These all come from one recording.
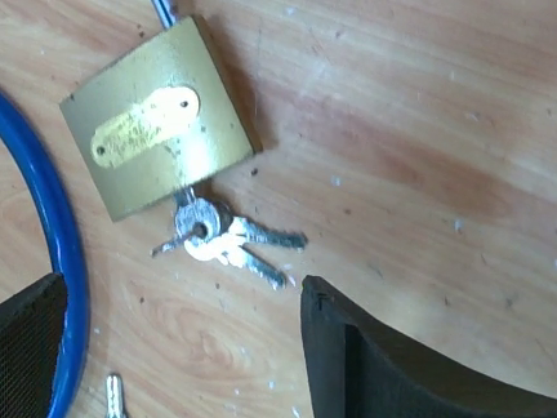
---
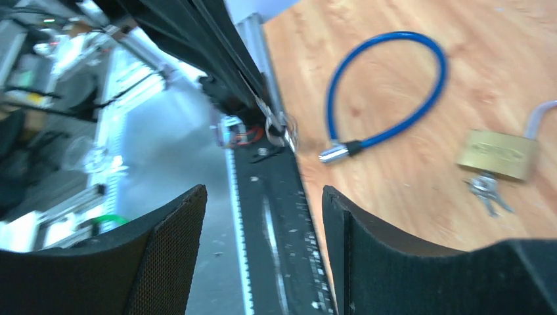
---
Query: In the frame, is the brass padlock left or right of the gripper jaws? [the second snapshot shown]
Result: right
